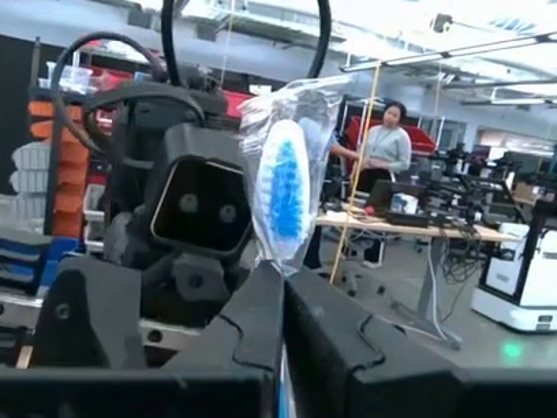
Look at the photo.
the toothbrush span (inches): 1.3
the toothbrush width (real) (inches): 0.5
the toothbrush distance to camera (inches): 4.1
